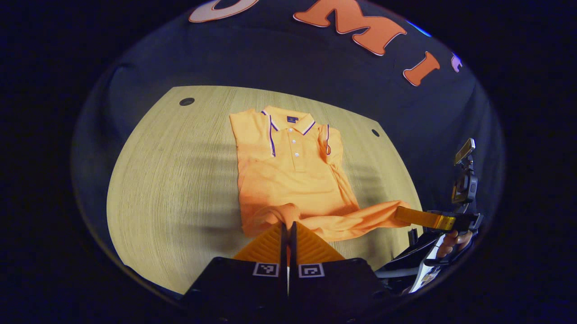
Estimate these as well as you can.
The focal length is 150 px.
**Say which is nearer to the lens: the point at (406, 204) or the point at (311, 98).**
point at (406, 204)

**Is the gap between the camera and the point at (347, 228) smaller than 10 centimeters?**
No.

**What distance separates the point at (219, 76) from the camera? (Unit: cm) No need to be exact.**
43

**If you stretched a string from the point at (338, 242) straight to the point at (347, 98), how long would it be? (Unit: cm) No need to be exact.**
66

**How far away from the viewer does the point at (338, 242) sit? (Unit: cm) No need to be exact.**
25

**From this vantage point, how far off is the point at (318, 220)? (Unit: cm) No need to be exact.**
21

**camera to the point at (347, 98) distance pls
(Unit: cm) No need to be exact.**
58

